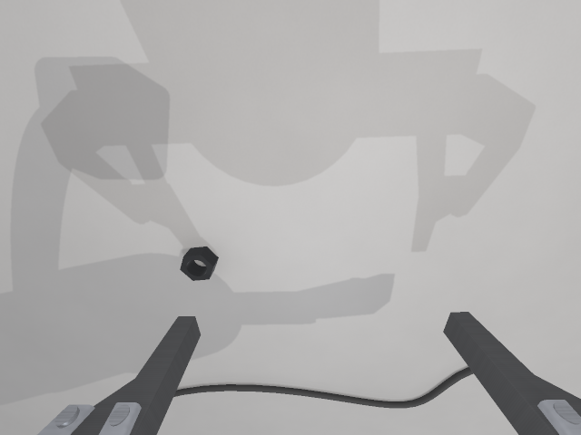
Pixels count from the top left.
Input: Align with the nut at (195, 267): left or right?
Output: left
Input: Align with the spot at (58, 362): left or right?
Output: left
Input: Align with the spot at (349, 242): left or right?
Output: right
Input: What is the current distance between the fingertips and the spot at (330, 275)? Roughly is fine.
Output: 3 cm
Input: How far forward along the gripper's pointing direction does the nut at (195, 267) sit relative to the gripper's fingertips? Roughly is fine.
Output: 3 cm
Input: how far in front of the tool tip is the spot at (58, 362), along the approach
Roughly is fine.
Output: 3 cm
